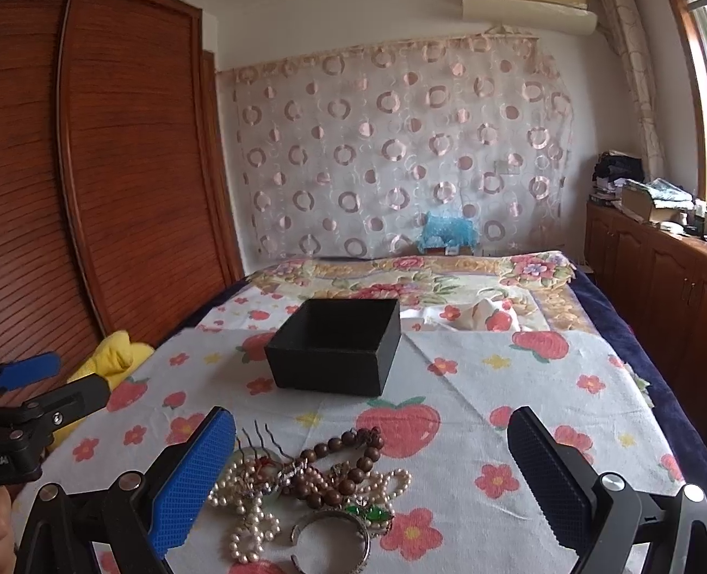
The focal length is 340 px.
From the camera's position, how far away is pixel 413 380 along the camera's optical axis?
354 mm

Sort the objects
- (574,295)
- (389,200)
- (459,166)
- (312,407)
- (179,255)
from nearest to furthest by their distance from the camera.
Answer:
1. (312,407)
2. (574,295)
3. (179,255)
4. (459,166)
5. (389,200)

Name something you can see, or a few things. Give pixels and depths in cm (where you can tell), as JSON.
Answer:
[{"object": "open black square cardboard box", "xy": [338, 344]}, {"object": "dark wooden hair comb", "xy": [259, 437], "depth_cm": 29.7}, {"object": "open silver metal cuff bracelet", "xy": [332, 549]}]

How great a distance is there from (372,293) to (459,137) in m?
1.281

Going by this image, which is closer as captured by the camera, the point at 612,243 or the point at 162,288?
the point at 162,288

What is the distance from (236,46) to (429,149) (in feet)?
5.360

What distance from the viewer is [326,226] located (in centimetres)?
230.9

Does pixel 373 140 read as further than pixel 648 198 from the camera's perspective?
Yes

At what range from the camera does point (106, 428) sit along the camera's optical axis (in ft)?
1.027

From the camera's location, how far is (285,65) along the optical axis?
1915 millimetres

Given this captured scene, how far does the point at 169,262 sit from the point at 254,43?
1841 mm

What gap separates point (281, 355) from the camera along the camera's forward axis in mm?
349

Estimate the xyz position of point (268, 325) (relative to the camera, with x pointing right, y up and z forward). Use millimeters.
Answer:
(-283, -125, 1082)

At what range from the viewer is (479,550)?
0.529 ft

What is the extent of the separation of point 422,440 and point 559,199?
7.061 ft

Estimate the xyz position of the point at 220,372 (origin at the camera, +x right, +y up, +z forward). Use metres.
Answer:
(-0.180, -0.111, 0.415)

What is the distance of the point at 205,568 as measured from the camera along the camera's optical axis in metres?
0.162

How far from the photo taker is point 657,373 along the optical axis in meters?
0.597
